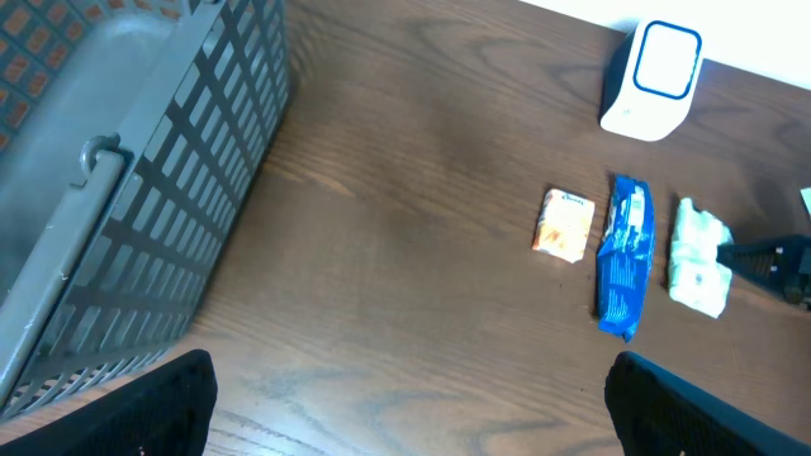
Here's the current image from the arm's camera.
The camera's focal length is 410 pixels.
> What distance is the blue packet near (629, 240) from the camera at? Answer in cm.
~47.2 cm
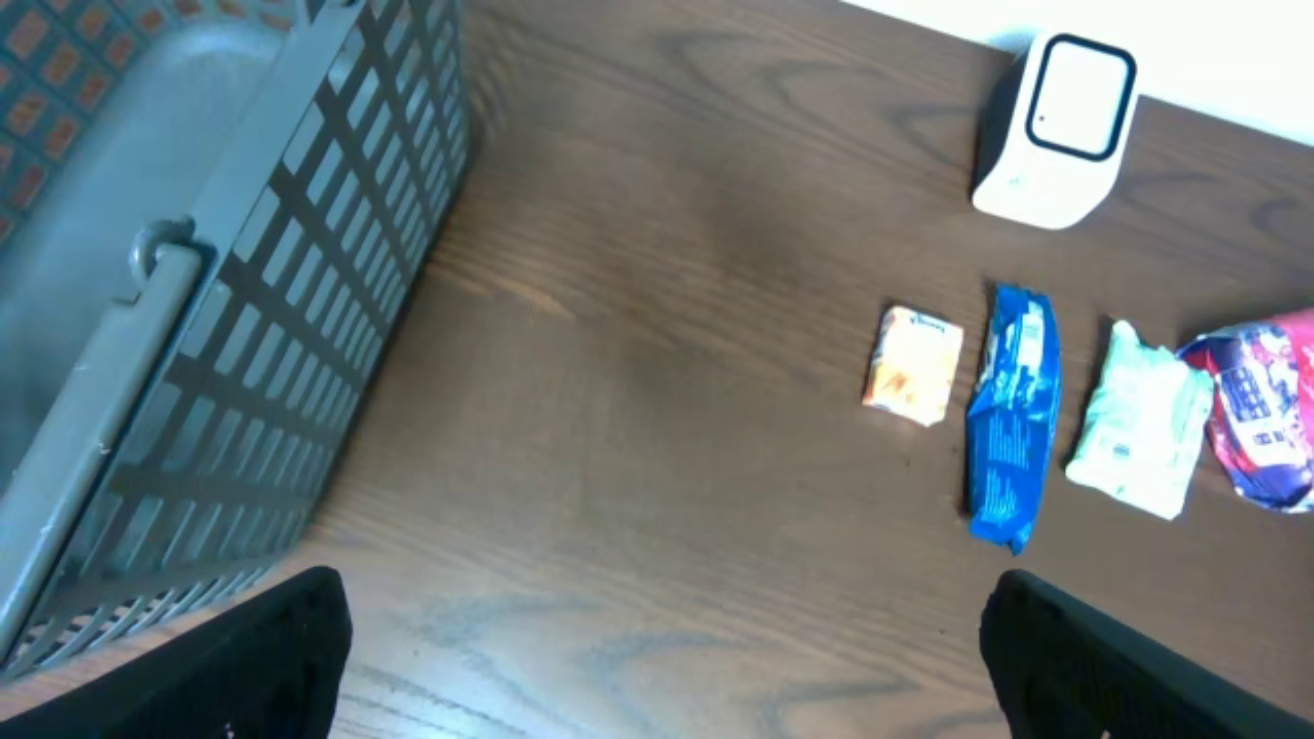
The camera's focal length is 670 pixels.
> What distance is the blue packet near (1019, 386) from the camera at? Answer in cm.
~47.3 cm
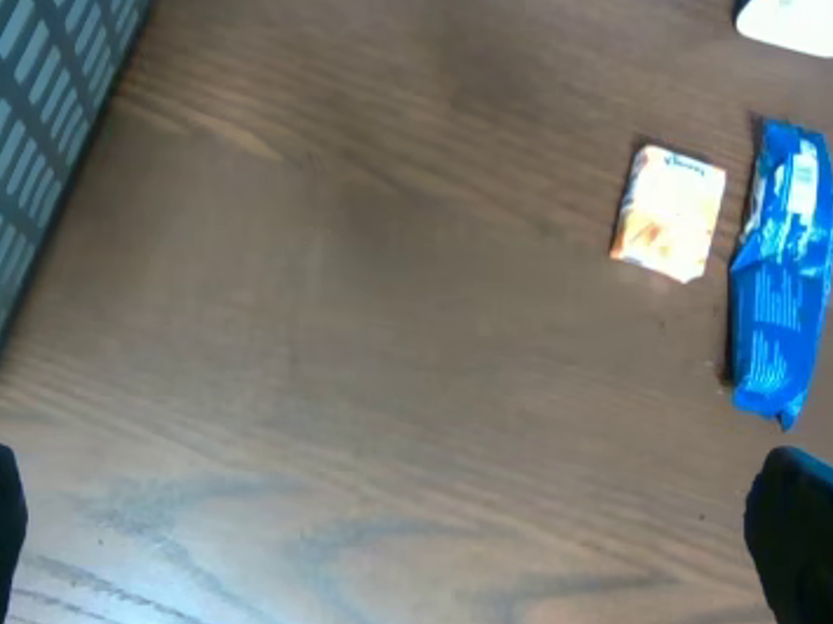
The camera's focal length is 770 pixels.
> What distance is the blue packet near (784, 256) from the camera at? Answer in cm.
~47.1 cm
